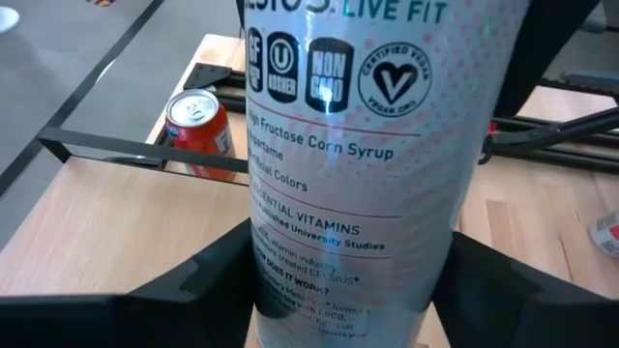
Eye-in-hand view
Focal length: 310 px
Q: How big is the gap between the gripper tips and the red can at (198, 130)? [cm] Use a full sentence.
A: The red can at (198, 130) is located 25.5 cm from the end effector's fingertips.
